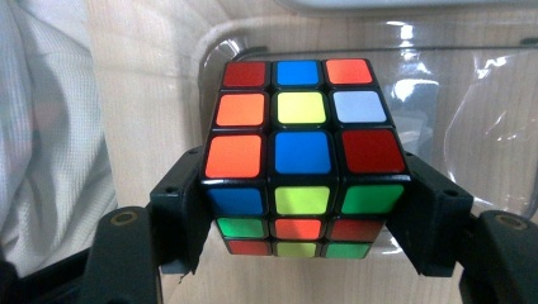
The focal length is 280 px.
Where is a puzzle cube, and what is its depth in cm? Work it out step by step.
Pixel: (303, 152)
Endpoints: (204, 158), (402, 158)
Size in pixels = 402 − 204 = 198 px
True size ≈ 5.5 cm
Depth = focal length × true size / size in pixels = 280 × 5.5 / 198 = 7.8 cm
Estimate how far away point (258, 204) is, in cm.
7.9
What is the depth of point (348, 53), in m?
0.14
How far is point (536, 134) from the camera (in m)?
0.14
